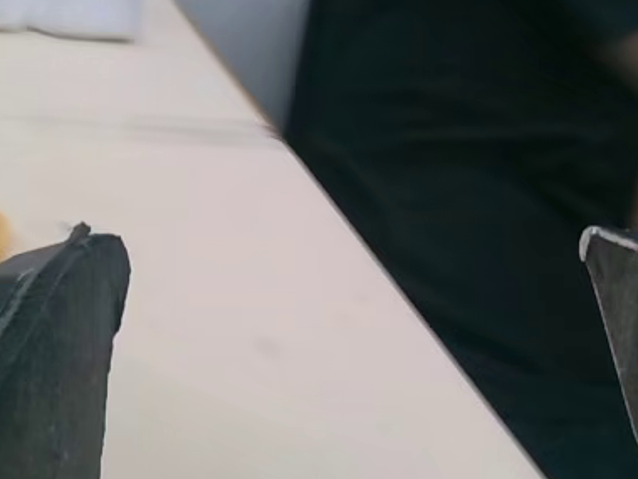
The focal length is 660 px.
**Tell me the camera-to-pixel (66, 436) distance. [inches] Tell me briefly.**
Estimated at 2.8 inches.

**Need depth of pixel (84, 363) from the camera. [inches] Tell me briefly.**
The camera is 3.1 inches from pixel (84, 363).

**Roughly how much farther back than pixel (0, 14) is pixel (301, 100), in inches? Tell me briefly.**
Pixel (301, 100) is 13.0 inches farther back.

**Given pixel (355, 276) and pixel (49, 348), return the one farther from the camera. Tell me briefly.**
Pixel (355, 276) is deeper.

